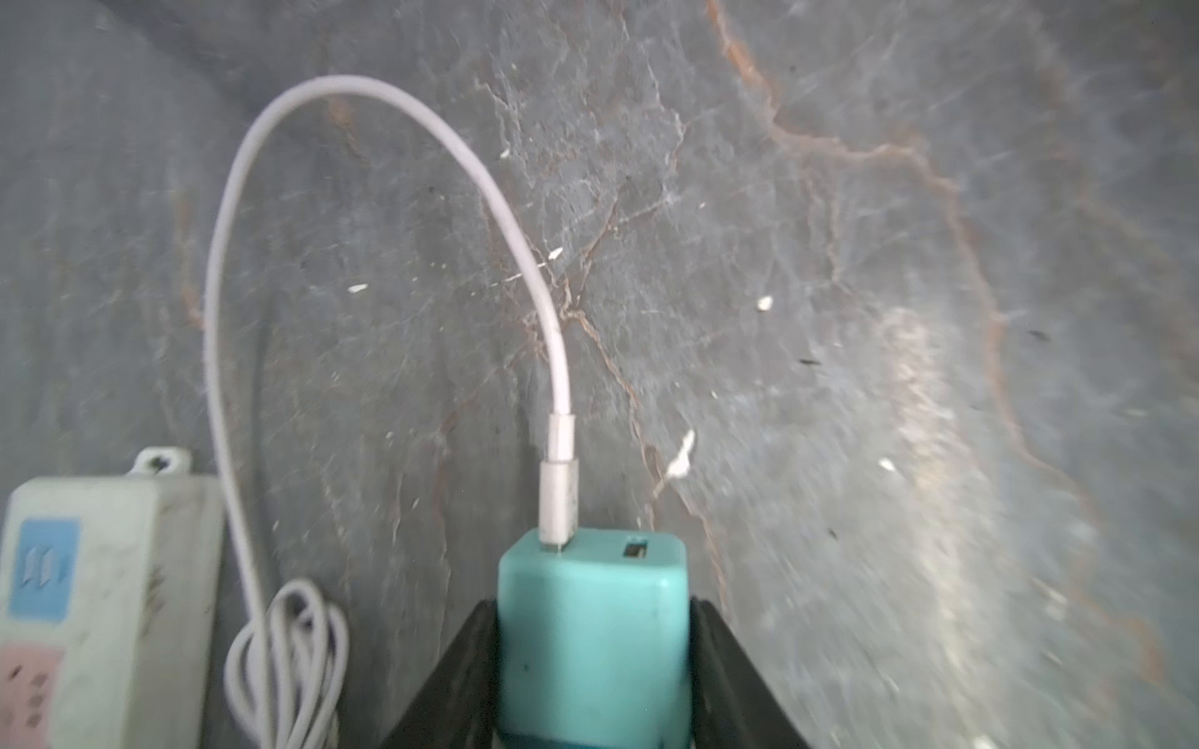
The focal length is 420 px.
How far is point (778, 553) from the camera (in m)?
0.13
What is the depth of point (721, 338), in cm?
14.0
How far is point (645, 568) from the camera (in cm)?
8.2
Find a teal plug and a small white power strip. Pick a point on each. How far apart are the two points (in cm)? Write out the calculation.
Teal plug: at (593, 604), depth: about 8.1 cm
Small white power strip: at (110, 555), depth: about 15.2 cm
Difference across the image: about 17.7 cm
Depth difference = 15.2 - 8.1 = 7.1 cm
Total distance = sqrt(difference across the image^2 + depth difference^2) = sqrt(17.7^2 + 7.1^2) = 19.1 cm
